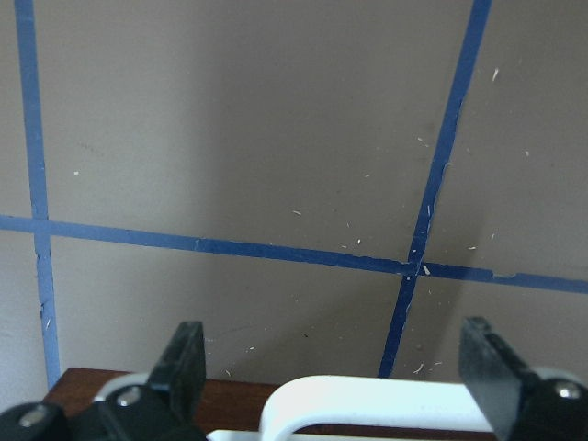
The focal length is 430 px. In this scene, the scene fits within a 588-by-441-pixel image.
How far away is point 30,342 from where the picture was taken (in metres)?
0.301

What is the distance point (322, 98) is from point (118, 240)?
6.13 inches

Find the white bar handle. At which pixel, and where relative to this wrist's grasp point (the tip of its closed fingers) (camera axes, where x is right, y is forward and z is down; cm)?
(368, 405), offset (1.6, 1.7, 3.8)

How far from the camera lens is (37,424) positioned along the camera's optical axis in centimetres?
8.8

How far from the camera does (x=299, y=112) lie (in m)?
0.247

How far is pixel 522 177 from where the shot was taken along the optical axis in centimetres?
26.2

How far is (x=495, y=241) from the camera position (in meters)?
0.277

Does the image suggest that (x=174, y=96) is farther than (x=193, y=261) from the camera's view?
No

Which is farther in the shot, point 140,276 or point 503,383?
point 140,276

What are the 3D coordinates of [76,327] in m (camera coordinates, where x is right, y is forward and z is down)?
(-0.155, 0.297, 0.075)

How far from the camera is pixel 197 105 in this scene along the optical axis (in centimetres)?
24.5

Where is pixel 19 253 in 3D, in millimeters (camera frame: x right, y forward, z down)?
(-182, 277, 22)

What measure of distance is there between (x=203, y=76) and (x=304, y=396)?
0.573ft

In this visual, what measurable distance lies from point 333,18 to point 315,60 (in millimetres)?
23

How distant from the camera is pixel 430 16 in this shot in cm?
23.0

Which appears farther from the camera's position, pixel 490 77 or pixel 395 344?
pixel 395 344

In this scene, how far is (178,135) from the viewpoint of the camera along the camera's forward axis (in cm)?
25.1

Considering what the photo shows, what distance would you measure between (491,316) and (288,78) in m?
0.209
